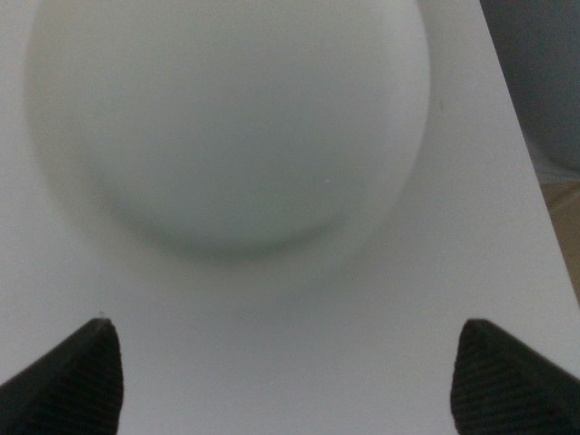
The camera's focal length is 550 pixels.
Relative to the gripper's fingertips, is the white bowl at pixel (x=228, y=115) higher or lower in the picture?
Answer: higher
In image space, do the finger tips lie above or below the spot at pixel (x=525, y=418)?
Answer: above
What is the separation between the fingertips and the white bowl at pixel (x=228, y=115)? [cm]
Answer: 16.3
